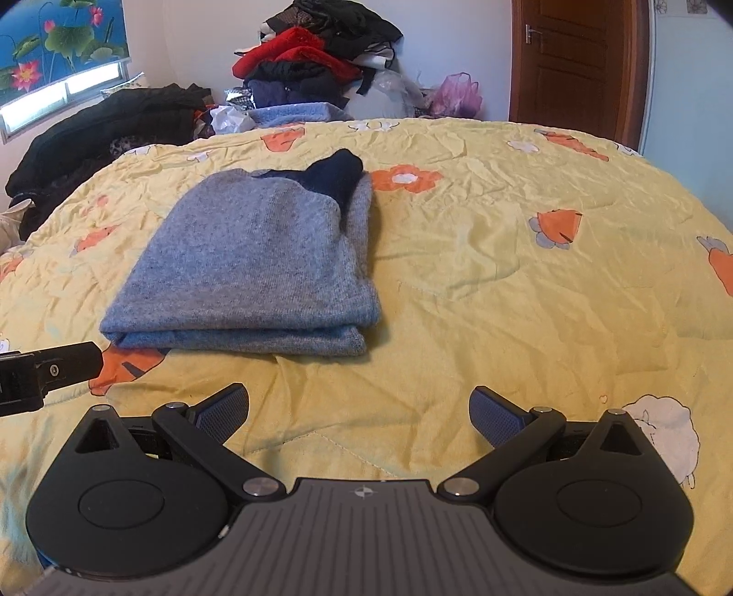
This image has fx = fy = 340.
point (x=568, y=354) camera distance = 18.6 cm
point (x=235, y=138) camera depth = 67.4 cm
point (x=570, y=361)-point (x=332, y=131) closer to camera = Point (x=570, y=361)
